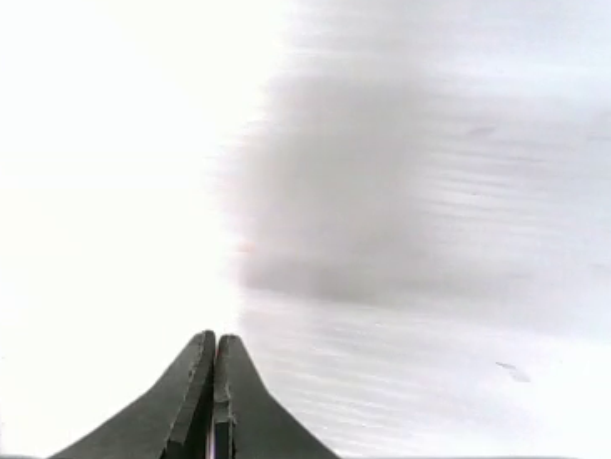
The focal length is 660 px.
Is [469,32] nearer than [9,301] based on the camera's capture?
Yes

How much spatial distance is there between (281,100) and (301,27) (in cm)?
1.6

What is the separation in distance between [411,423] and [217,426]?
0.10 m

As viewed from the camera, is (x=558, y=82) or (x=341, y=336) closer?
(x=558, y=82)

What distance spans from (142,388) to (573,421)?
12.1 cm

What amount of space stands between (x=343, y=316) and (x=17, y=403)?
0.11m

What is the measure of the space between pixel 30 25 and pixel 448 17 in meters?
0.09

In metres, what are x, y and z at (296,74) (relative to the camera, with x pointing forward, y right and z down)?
(0.142, -0.002, -0.033)

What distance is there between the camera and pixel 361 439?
0.623 feet

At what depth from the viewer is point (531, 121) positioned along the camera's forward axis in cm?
14.3

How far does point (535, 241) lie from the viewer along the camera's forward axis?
0.509 ft

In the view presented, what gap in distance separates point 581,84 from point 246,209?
0.08 metres

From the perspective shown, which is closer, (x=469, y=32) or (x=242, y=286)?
(x=469, y=32)

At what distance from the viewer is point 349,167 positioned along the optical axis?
0.15 m

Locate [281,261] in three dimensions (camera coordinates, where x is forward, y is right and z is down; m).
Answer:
(0.164, -0.006, 0.008)

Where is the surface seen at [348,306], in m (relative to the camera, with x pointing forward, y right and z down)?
(0.168, 0.011, 0.020)

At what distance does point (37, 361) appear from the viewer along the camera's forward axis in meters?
0.19

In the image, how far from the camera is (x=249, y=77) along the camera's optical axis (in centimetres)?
14.3

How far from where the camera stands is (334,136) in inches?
5.82

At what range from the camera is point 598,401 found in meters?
0.18

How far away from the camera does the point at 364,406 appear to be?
0.18 meters
